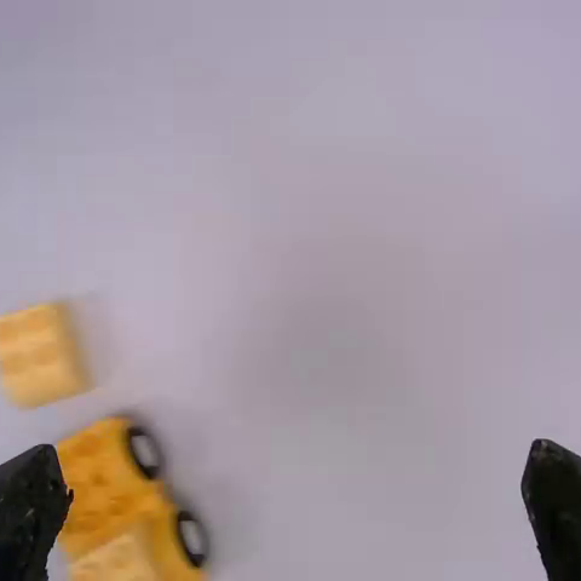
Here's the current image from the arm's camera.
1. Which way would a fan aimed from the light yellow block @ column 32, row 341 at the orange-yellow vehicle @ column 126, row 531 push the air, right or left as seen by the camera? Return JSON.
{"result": "right"}
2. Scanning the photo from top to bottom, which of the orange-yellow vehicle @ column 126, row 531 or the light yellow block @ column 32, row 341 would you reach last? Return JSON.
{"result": "the orange-yellow vehicle"}
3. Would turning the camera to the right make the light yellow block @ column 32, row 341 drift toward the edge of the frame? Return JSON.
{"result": "yes"}
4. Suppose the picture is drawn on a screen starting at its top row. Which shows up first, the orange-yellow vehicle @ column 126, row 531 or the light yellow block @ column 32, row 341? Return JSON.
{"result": "the light yellow block"}
